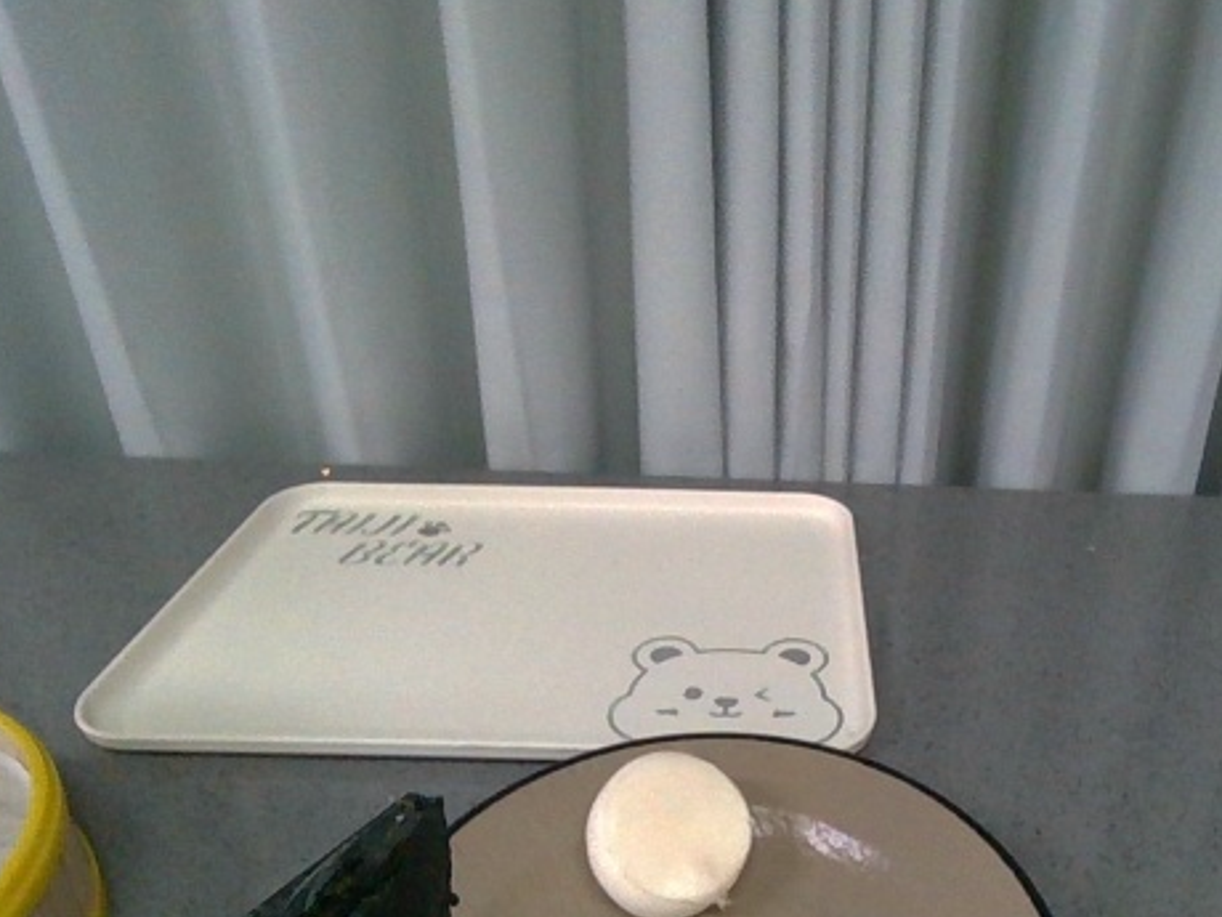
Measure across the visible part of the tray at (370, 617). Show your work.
Real size ≈ 37.8 cm
Edge pixels: (154, 614), (864, 630)
Apparent size = √((864 - 154)² + (630 - 614)²) = 710 px
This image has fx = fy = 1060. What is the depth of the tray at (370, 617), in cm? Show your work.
Distance = focal length × real size / apparent size = 1060 × 37.8 / 710 = 56.4 cm
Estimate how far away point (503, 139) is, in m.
0.622
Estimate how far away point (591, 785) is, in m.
0.403
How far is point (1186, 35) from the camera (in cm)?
59.8
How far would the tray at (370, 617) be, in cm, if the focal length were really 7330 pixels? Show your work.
Distance = focal length × real size / apparent size = 7330 × 37.8 / 710 = 390.2 cm
